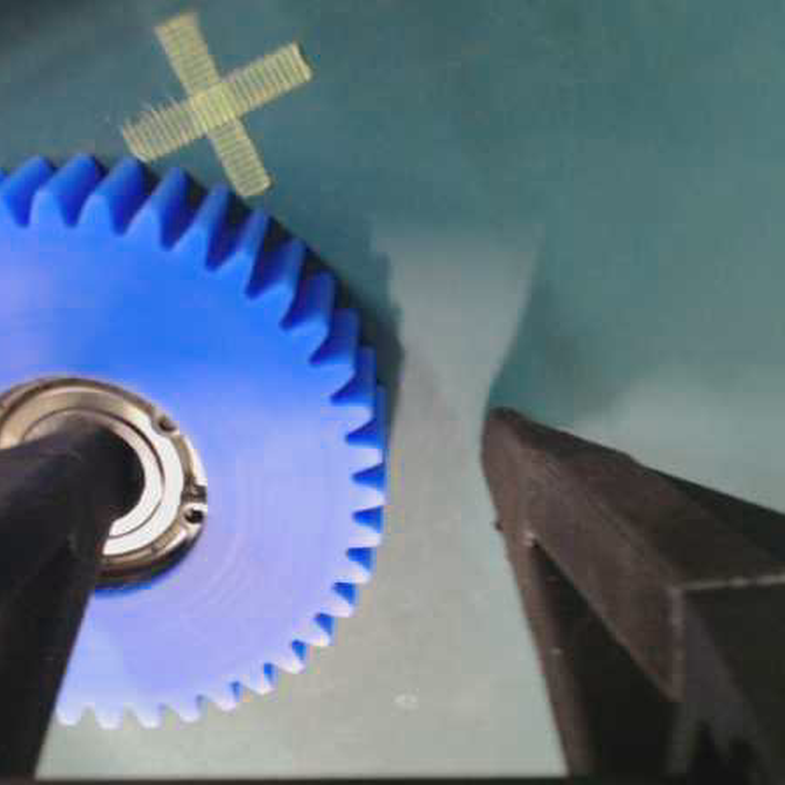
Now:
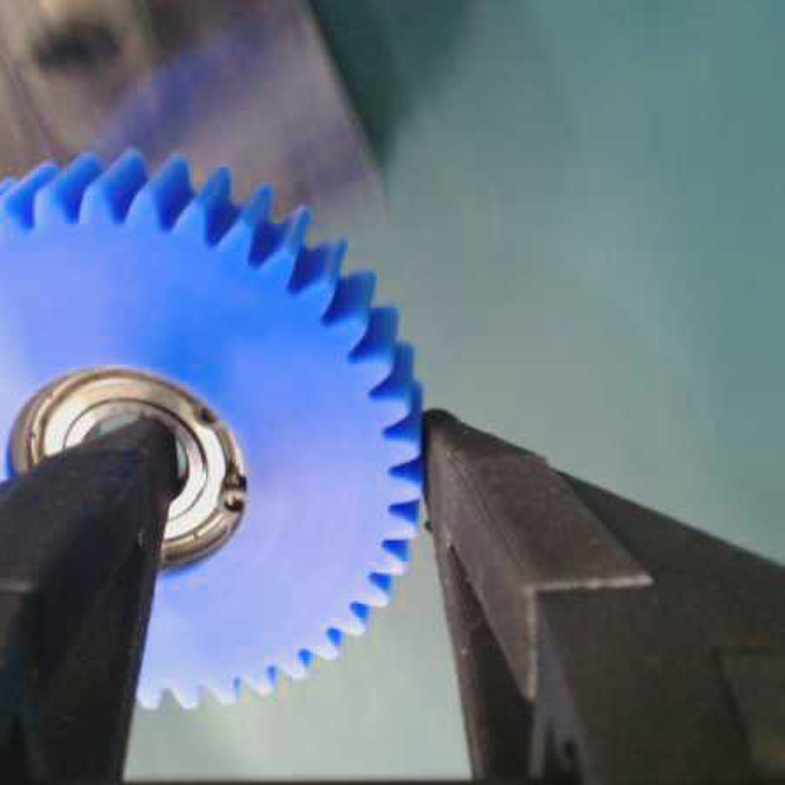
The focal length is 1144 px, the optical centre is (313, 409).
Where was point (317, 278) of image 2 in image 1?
moved
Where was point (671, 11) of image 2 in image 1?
out of view
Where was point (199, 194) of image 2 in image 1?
moved
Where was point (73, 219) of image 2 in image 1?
moved
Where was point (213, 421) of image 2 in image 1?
moved
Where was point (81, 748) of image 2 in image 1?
on the gripper
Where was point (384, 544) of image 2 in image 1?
moved
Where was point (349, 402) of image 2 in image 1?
moved
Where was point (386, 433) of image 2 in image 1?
moved
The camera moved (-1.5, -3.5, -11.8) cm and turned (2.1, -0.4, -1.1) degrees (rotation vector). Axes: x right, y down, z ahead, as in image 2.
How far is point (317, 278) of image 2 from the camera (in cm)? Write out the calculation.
Match in image 1: it moved, so can't triangulate
Depth by eye ~ 14.5 cm
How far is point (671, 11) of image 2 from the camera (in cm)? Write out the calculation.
Match in image 1: out of view, so can't triangulate
Depth by eye ~ 23.0 cm
